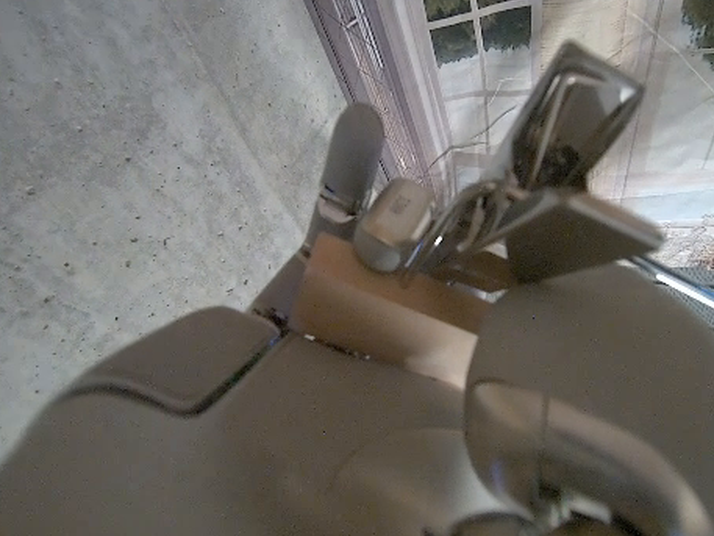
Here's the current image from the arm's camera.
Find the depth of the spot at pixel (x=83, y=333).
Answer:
~0.47 m
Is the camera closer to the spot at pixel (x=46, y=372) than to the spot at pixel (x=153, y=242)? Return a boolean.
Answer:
True
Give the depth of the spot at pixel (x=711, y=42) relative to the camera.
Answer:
~0.40 m
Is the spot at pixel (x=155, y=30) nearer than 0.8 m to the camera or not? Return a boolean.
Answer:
True
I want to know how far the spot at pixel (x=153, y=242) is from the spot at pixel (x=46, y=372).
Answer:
~0.18 m
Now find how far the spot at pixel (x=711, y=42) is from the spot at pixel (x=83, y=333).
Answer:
~0.86 m
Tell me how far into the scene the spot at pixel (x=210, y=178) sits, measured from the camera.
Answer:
~0.61 m
